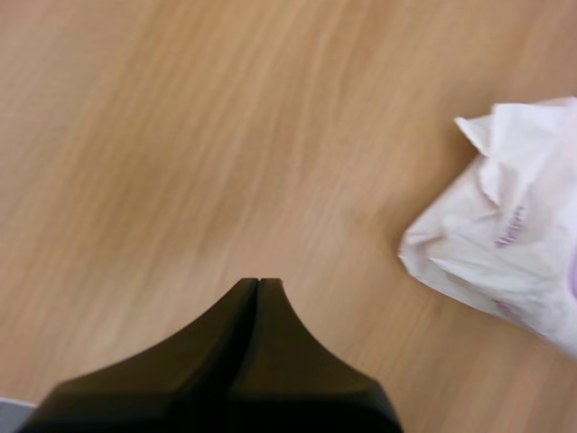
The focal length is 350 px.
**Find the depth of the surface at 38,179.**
149 mm.

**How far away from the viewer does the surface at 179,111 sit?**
Depth: 166 mm.

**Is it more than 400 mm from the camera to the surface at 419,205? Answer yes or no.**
no

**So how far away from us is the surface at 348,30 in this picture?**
191 mm, roughly.

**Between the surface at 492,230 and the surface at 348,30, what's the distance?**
I'd say 137 mm.

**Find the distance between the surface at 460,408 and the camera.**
It's about 261 mm away.

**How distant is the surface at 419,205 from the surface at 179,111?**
About 152 mm apart.

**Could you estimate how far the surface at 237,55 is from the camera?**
It's about 172 mm away.

